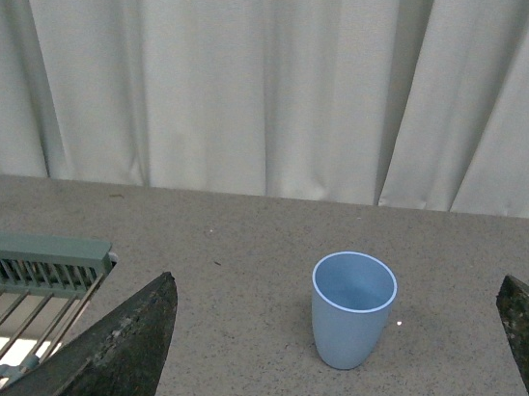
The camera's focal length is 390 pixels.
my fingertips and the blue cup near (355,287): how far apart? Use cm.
31.7 centimeters.
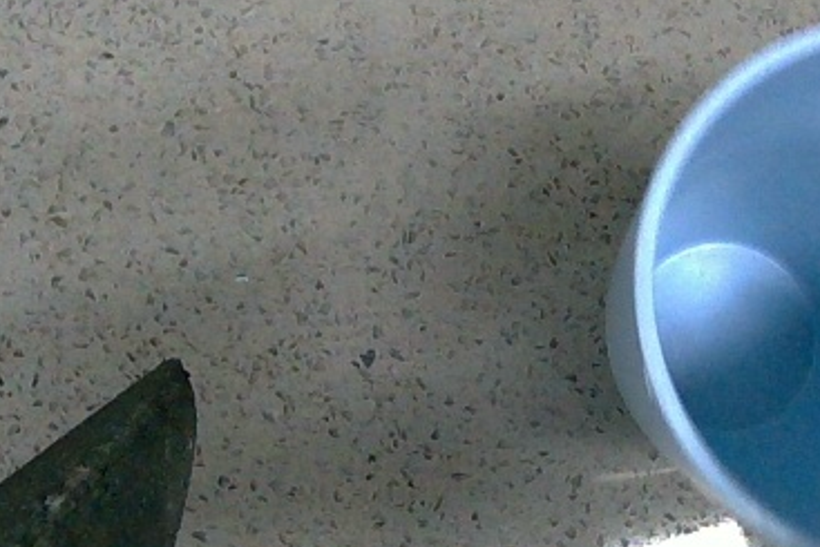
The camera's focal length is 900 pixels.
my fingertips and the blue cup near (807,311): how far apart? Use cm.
14.4 centimeters.
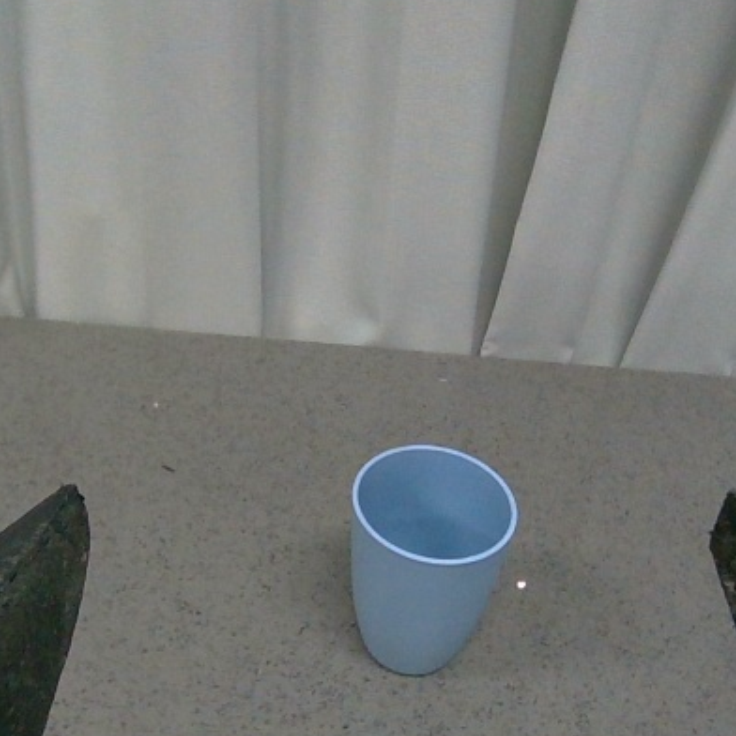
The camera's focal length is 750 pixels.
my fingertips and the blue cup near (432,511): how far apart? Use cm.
31.6 centimeters.
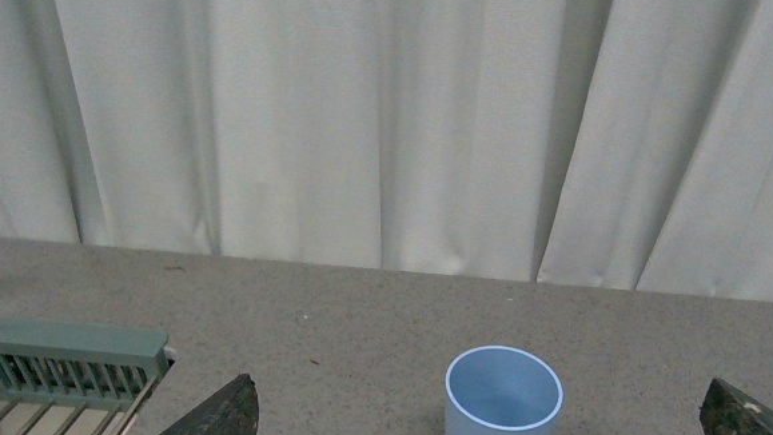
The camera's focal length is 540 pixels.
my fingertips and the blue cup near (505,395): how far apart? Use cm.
31.7 centimeters.
